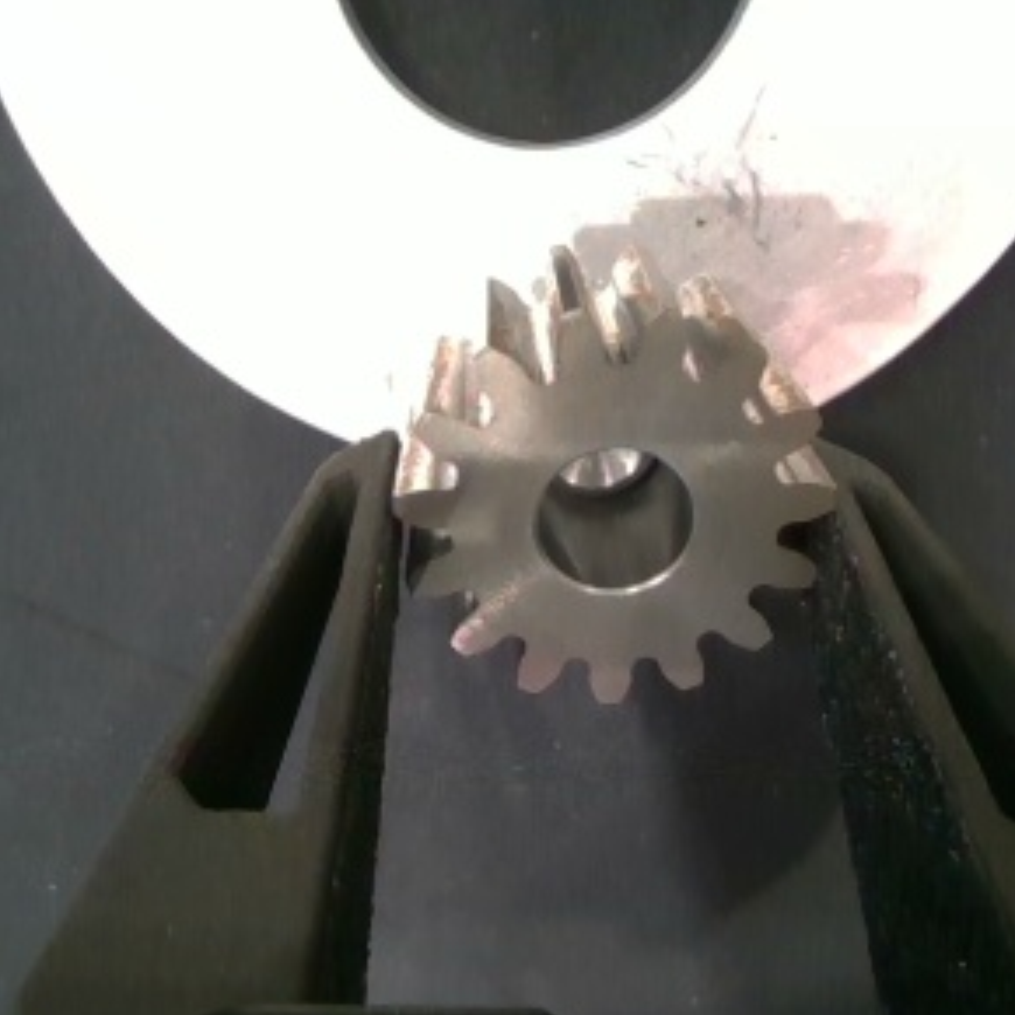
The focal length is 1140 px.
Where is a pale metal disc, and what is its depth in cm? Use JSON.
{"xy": [302, 218], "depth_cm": 14.4}
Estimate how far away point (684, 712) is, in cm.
18.1
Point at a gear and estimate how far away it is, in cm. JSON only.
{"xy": [607, 516], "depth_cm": 12.1}
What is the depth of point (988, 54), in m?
0.135
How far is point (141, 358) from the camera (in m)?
0.159
